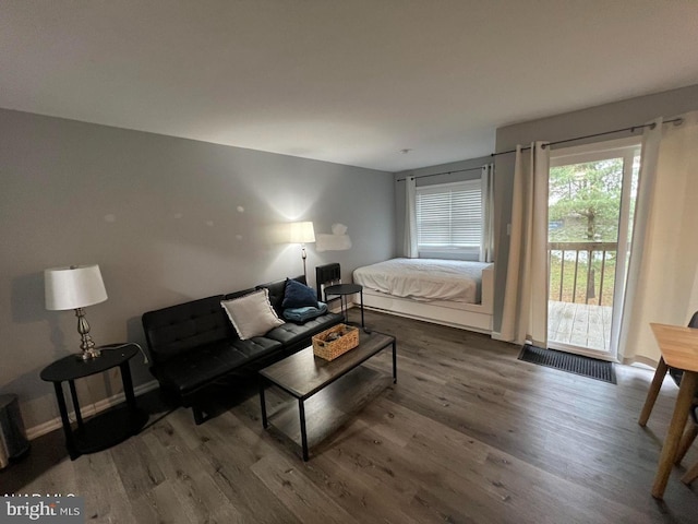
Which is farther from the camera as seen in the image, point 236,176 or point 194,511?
point 236,176

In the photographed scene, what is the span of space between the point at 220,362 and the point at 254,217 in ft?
5.63

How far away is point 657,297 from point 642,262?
0.33 m

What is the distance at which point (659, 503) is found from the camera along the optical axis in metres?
1.36

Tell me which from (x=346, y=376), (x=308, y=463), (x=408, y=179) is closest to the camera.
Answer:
(x=308, y=463)

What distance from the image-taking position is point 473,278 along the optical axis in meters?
3.48

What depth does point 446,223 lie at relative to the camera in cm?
494

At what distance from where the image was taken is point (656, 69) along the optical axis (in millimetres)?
1824

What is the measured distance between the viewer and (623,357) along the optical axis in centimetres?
252

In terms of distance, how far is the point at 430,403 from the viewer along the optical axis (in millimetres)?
2193

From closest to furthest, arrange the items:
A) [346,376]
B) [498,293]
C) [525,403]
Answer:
[525,403], [346,376], [498,293]

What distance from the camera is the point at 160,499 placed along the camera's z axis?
4.96ft

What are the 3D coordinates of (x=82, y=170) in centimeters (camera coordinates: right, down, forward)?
(-209, -72, 213)

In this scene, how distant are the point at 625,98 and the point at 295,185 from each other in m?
3.38

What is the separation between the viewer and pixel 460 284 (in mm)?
3449

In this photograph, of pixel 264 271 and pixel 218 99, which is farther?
pixel 264 271

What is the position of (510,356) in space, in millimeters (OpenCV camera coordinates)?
(1697, 988, 2846)

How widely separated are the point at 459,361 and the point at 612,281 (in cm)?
164

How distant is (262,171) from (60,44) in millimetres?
2077

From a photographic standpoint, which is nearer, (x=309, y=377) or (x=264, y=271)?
(x=309, y=377)

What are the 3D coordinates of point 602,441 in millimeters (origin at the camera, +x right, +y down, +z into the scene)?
(1628, 1152, 1744)

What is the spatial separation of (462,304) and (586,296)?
124cm

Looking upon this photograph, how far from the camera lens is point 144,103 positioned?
6.22 ft
